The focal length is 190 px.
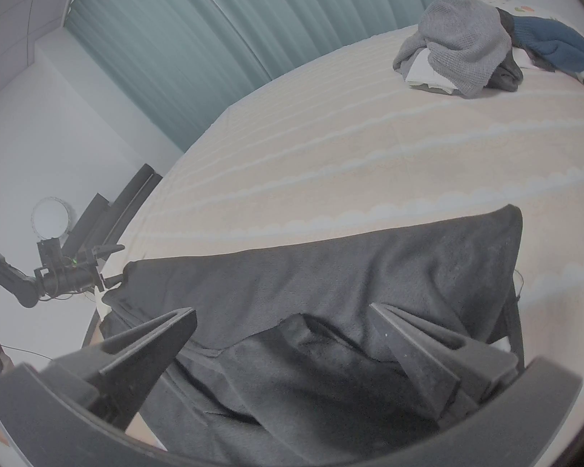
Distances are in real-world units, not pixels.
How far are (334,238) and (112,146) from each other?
2573 millimetres

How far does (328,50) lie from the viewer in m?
0.946

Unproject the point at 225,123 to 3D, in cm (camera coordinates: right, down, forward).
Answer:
(-33.6, -56.2, 81.8)

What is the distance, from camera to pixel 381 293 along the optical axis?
0.116 m

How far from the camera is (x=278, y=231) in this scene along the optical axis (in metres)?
0.200

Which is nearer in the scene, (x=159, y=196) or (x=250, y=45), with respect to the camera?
(x=159, y=196)

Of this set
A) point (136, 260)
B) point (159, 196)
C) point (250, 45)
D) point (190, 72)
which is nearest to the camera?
point (136, 260)

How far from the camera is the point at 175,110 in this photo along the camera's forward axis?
162.6 centimetres

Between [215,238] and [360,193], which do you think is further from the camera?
[215,238]

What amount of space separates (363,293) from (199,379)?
0.162m

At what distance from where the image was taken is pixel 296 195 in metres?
0.218

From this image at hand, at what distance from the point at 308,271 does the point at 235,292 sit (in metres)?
0.079

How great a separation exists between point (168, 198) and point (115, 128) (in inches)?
80.45

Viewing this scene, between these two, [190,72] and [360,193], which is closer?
[360,193]

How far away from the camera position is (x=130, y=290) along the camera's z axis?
29.7 centimetres

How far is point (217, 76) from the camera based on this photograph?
1261mm

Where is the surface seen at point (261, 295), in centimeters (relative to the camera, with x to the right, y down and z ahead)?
(-2.6, 5.5, 16.0)

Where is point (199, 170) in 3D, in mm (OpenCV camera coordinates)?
(-294, -199, 529)

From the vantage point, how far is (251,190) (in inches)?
11.00

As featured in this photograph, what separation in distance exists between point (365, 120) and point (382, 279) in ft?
0.746

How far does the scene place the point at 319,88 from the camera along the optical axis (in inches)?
16.42

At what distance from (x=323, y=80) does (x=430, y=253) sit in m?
0.567

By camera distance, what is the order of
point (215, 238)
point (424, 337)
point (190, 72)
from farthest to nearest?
1. point (190, 72)
2. point (215, 238)
3. point (424, 337)
